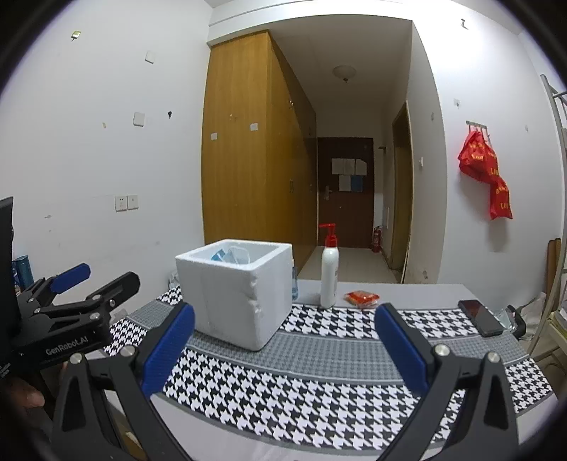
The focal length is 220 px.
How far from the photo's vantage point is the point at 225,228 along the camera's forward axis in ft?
5.569

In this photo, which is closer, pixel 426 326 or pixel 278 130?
pixel 426 326

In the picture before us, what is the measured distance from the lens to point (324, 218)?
3.945 metres

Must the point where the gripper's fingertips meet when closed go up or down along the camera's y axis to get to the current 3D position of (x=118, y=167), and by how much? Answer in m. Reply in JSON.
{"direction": "up", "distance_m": 0.451}

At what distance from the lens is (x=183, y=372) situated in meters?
0.278

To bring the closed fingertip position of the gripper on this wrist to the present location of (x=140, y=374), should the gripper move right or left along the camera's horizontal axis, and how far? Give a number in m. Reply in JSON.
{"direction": "left", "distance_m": 0.055}

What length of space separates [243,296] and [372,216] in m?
3.764

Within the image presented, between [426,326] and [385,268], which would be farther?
[385,268]

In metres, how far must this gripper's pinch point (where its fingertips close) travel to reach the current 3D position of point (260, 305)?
0.224

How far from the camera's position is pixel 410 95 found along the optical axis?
4.791 ft

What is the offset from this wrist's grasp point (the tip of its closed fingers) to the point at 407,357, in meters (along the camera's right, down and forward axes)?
(0.050, 0.012, -0.060)

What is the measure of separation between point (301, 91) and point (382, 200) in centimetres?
228.8

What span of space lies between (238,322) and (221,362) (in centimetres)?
7.9

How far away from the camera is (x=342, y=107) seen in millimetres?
3221

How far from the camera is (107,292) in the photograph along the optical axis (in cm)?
11.6

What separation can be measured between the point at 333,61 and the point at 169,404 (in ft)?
9.135

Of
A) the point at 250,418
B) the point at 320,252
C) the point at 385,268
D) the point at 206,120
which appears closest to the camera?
the point at 250,418

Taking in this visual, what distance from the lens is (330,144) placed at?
3620mm

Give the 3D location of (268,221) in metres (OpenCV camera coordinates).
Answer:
(-0.116, -0.147, 1.641)

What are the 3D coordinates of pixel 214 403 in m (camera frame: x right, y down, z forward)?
(-0.096, 0.224, 0.227)

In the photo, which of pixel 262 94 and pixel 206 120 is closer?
pixel 262 94

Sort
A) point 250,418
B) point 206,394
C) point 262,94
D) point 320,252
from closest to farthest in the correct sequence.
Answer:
point 250,418 → point 206,394 → point 262,94 → point 320,252

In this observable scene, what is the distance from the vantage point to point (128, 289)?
136mm

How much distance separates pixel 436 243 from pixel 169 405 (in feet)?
5.365

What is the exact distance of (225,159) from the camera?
5.144 ft

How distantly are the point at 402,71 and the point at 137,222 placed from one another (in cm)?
272.6

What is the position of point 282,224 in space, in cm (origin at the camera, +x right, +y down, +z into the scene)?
(-1.0, -15.1, 197.9)
